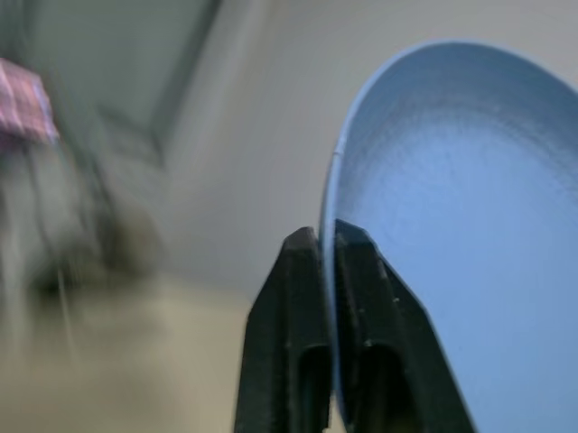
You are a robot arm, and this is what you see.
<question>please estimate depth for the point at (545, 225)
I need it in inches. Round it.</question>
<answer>About 6 inches from the camera.</answer>
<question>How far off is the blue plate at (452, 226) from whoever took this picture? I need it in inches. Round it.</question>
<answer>Looks like 5 inches.</answer>
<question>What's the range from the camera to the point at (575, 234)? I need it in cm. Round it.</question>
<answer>The point at (575, 234) sits about 16 centimetres away.</answer>
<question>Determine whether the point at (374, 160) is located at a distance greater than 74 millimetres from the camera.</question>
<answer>yes</answer>
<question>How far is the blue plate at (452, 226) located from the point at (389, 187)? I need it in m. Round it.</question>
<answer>It comes to 0.03 metres.</answer>
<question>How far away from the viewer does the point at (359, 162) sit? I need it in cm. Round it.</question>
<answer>12 centimetres, roughly.</answer>
